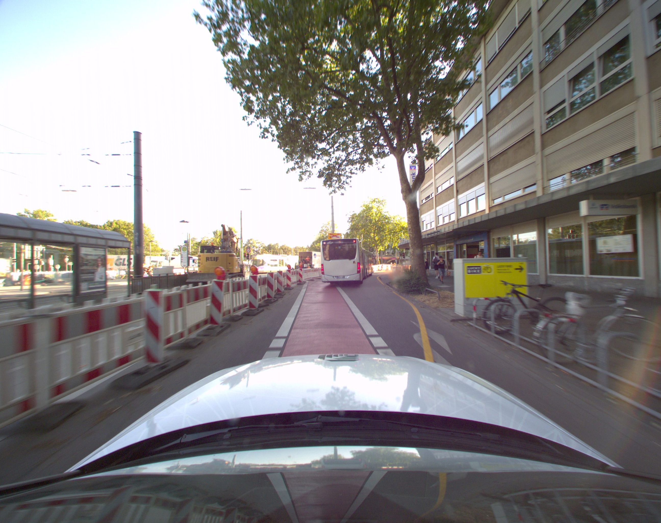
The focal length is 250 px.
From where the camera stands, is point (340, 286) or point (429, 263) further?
point (429, 263)

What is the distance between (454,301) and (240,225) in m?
29.2

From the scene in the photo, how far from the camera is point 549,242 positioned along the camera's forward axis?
36.1 ft

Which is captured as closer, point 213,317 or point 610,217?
point 213,317

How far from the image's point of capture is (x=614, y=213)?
7.46 m

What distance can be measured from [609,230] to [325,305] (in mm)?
10656

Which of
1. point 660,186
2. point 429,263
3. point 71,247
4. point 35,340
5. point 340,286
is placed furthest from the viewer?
point 429,263

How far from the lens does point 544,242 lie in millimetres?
11163

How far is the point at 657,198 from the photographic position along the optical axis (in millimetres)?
7332

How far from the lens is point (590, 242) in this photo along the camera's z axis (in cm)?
961

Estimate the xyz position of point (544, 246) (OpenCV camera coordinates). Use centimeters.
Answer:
(944, -61, 1117)

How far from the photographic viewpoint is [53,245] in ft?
31.7

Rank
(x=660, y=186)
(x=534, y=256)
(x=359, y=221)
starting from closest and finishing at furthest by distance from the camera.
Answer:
(x=660, y=186) < (x=534, y=256) < (x=359, y=221)

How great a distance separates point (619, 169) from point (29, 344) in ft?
36.8

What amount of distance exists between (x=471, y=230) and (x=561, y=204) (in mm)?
5983

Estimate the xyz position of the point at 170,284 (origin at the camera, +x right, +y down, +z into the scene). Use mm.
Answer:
(-9836, 1420, 14750)

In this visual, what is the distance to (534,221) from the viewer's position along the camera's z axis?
1171 cm

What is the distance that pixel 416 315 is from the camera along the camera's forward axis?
7126 mm

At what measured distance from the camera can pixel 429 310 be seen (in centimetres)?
789

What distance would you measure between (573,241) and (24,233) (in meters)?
19.4

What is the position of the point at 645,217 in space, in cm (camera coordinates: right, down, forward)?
(947, -127, 756)

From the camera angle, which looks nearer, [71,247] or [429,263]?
[71,247]

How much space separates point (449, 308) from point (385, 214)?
41241 mm
